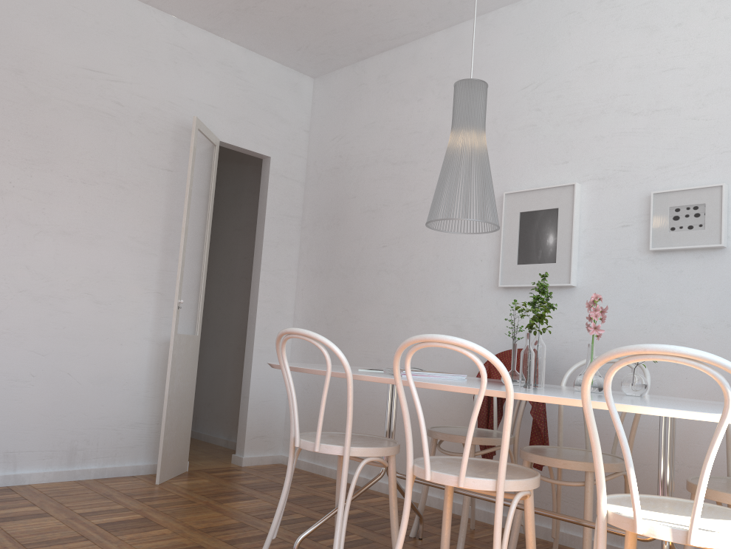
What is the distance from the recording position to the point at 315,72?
196 inches

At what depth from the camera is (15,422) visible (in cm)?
352

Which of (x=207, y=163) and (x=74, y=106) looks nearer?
(x=74, y=106)

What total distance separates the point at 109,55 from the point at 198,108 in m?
0.63

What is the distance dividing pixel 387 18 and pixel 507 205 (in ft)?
4.78

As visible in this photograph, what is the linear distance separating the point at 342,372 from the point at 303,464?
2.35 m

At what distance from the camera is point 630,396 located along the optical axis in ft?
7.10

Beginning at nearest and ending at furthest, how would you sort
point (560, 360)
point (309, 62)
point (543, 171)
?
point (560, 360)
point (543, 171)
point (309, 62)

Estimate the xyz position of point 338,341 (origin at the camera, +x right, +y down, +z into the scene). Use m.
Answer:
(-0.18, 0.46, 4.48)

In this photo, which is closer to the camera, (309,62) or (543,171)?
(543,171)

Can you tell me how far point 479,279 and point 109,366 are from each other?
7.34ft

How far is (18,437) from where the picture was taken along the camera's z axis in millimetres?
3525

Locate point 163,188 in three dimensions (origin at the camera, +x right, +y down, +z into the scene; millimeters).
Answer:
(-1283, -544, 4168)

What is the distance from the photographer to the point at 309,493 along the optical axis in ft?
12.6

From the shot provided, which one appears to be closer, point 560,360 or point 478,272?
point 560,360

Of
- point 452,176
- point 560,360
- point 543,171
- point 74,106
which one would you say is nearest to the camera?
point 452,176

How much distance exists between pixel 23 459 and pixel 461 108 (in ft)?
9.65

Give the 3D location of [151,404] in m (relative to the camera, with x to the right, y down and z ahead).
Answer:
(-1.33, 0.81, 4.06)

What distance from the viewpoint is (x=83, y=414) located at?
3.77m

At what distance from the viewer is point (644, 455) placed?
2.93 meters

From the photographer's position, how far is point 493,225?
265 centimetres

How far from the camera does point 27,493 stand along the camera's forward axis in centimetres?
334

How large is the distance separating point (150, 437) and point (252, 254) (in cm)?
181
